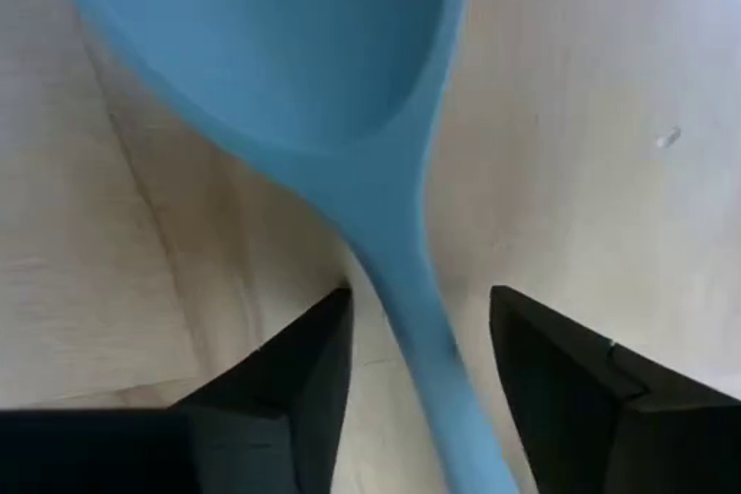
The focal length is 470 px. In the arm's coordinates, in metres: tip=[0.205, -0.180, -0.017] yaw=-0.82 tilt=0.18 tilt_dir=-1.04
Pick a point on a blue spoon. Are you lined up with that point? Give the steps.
Blue spoon: pixel (272, 48)
Spot straight below the gripper: (429, 311)
Offset right in the picture ≈ -0.031 m
Offset up in the picture ≈ 0.058 m
Picture right, in the arm's axes = (cos(yaw), sin(yaw)) = (cos(-0.82), sin(-0.82)) = (0.682, -0.731)
Picture up, in the arm's axes = (-sin(yaw), cos(yaw)) = (0.731, 0.682)
Move = offset right × picture right + offset up × picture up = -0.031 × (0.682, -0.731) + 0.058 × (0.731, 0.682) = (0.021, 0.062) m
Goal = tip + move = (0.205, -0.180) + (0.021, 0.062) = (0.226, -0.118) m
Distance to move = √(0.021² + 0.062²) = 0.065 m
Lined up (within 0.02 m)? 0.065 ≥ 0.02, so no
